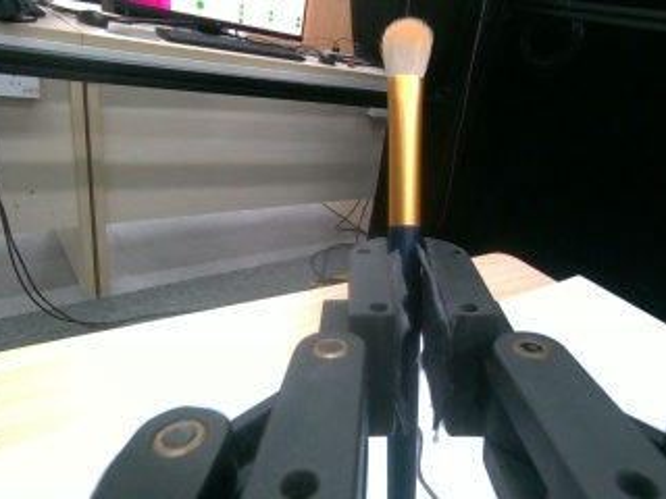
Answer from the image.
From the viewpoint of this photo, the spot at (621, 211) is 108 centimetres away.
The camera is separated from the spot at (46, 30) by 100 centimetres.
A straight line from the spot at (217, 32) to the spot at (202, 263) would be 78 centimetres long.
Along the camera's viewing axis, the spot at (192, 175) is 138 centimetres out.
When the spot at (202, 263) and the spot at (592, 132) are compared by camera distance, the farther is the spot at (202, 263).
